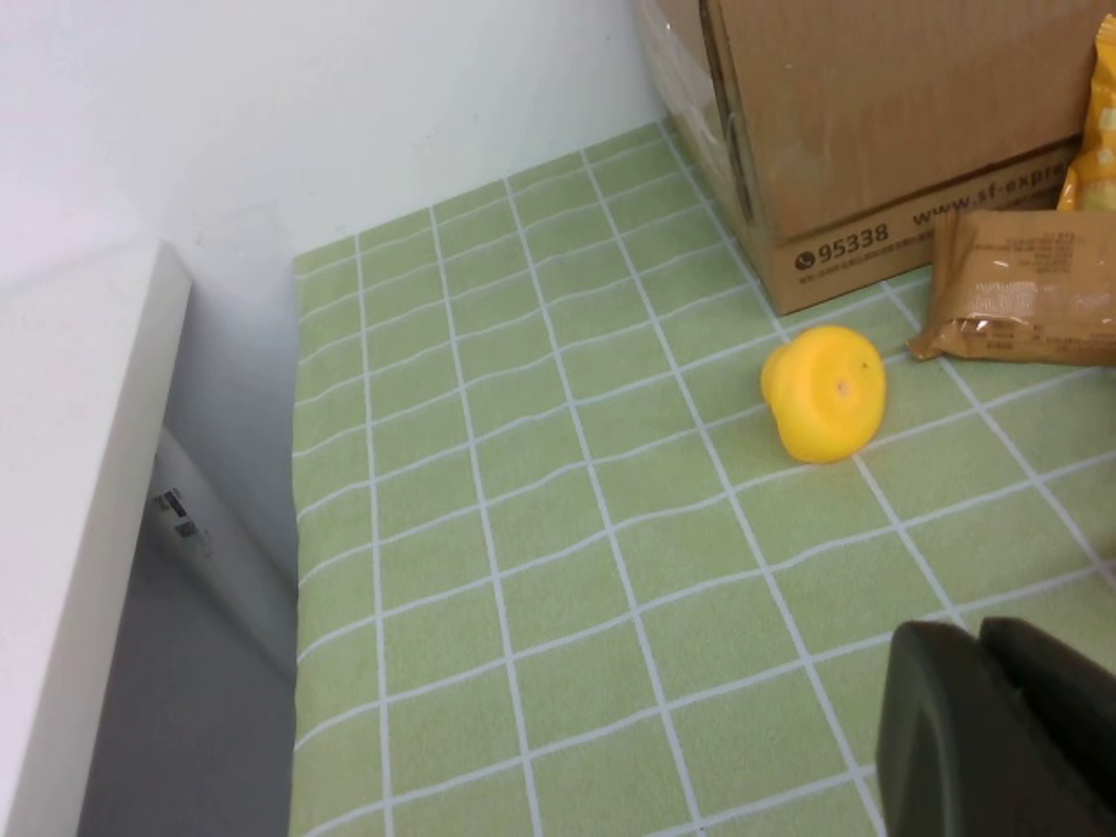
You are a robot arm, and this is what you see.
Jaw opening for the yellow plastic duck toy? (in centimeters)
4.2
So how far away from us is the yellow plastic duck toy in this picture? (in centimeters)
36.7
